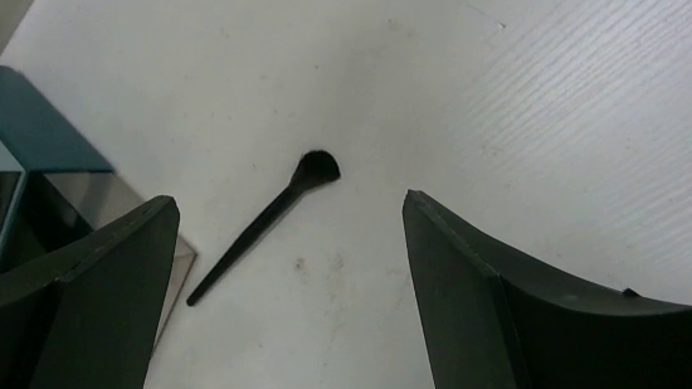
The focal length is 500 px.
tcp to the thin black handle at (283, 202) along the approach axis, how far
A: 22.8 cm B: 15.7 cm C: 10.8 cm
C

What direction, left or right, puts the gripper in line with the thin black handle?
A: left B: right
A

